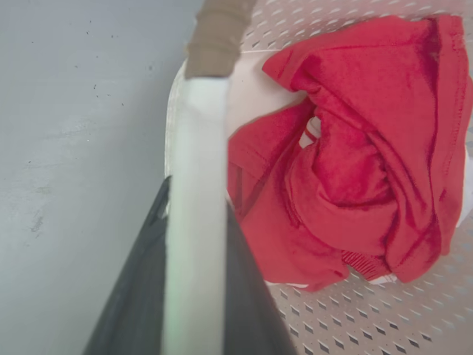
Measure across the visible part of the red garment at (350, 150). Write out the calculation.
Actual span ≈ 18.6 cm
Endpoints: (348, 28), (353, 267)
Span in the image = √((353 − 348)² + (267 − 28)²) = 239 px
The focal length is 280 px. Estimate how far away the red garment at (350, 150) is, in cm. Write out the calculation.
Distance = focal length × actual span / span in the image = 280 × 18.6 / 239 = 21.8 cm
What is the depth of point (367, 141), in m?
0.20
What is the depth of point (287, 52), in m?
0.21
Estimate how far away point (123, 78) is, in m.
0.32
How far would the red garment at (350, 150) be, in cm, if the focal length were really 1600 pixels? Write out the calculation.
Distance = focal length × actual span / span in the image = 1600 × 18.6 / 239 = 124.5 cm
